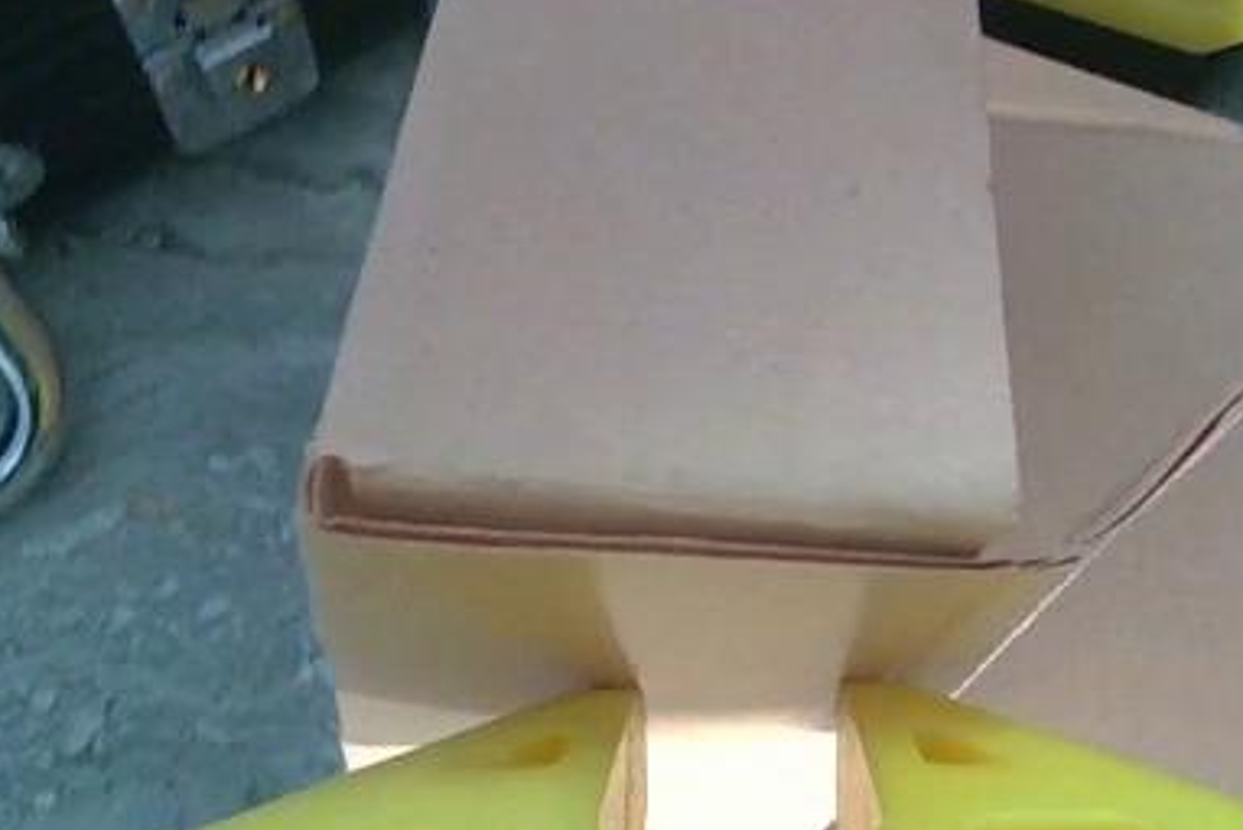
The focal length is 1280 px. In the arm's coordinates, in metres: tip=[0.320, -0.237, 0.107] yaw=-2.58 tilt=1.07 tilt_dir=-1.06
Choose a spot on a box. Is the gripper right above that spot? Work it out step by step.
Box: at (769, 372)
Going straight down, the gripper lands at: (733, 755)
Offset right in the picture ≈ -0.001 m
Offset up in the picture ≈ 0.014 m
Picture right, in the arm's axes = (cos(yaw), sin(yaw)) = (cos(-2.58), sin(-2.58)) = (-0.846, -0.533)
Picture up, in the arm's axes = (-sin(yaw), cos(yaw)) = (0.533, -0.846)
Move = offset right · picture right + offset up · picture up = -0.001 · (-0.846, -0.533) + 0.014 · (0.533, -0.846) = (0.008, -0.011) m
Target = tip + move = (0.320, -0.237) + (0.008, -0.011) = (0.328, -0.248) m
Distance to move = √(0.008² + (-0.011)²) = 0.014 m
Lined up (within 0.02 m)? 0.014 < 0.02, so yes
